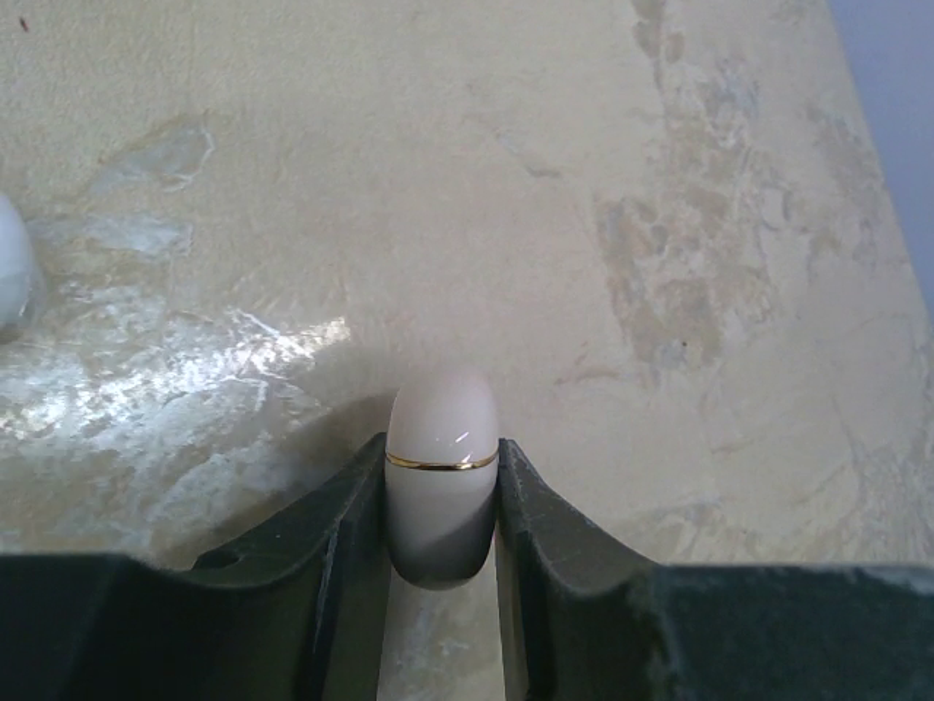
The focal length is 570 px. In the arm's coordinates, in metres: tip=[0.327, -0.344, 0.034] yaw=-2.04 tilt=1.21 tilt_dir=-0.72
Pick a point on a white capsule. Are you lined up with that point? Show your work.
White capsule: pixel (442, 441)
Where the gripper would land if lowered straight down: (410, 456)
Error right in the picture: about -0.022 m (measured parallel to the ground, though from here the point appears right of the landing spot)
Error up in the picture: about -0.005 m (measured parallel to the ground, though from here the point appears above the landing spot)
Picture right, in the arm's axes = (cos(yaw), sin(yaw)) = (cos(-2.04), sin(-2.04)) = (-0.452, -0.892)
Picture up, in the arm's axes = (-sin(yaw), cos(yaw)) = (0.892, -0.452)
Move = error right * picture right + error up * picture up = -0.022 * (-0.452, -0.892) + (-0.005) * (0.892, -0.452) = (0.005, 0.022) m
Goal = tip + move = (0.327, -0.344) + (0.005, 0.022) = (0.332, -0.322) m
Length of the move = sqrt(0.005^2 + 0.022^2) = 0.023 m
Lined up (within 0.02 m)? 0.023 >= 0.02, so no
